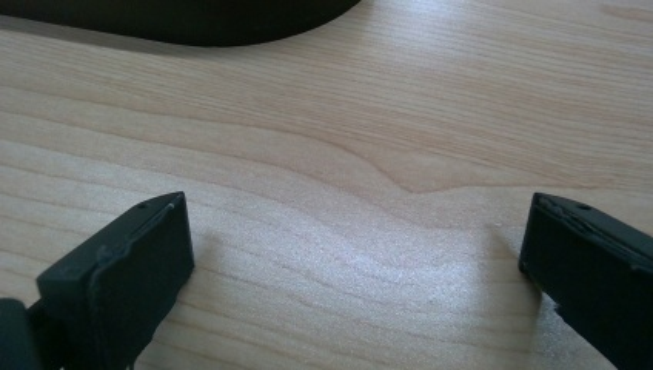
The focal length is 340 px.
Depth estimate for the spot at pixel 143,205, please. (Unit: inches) about 3.1 in
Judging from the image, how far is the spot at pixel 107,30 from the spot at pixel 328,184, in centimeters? about 11.6 cm
